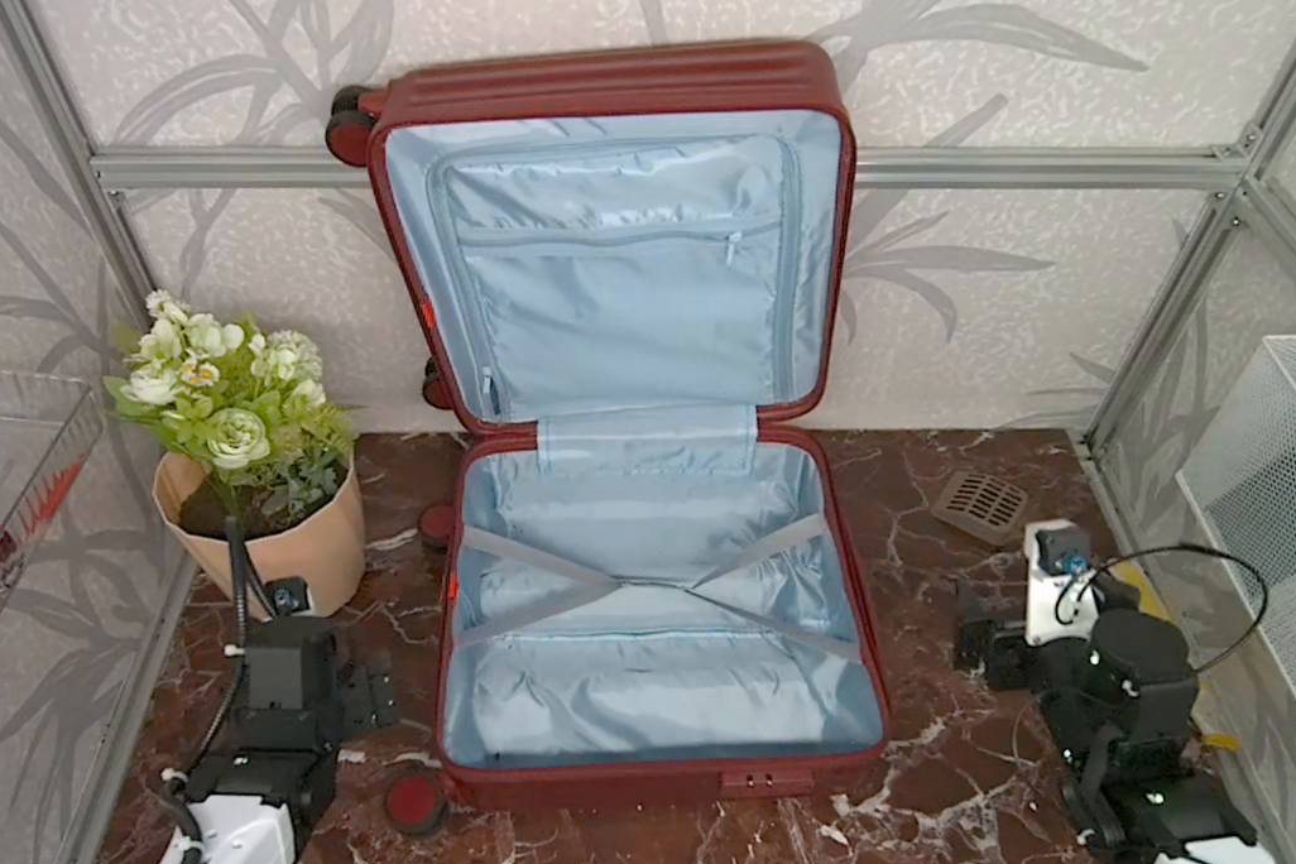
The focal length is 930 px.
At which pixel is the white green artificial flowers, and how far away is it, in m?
(288, 437), 0.980 m
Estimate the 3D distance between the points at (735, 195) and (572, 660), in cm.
51.5
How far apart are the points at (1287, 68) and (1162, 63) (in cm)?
11.3
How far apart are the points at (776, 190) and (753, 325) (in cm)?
16.6
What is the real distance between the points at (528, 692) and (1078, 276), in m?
0.798
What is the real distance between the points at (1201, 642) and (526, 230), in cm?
89.2
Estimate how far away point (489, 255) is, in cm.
90.5
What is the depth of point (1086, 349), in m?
1.178
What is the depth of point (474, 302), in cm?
95.5
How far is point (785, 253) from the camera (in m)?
0.894
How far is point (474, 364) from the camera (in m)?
1.027
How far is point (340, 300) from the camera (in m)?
1.110
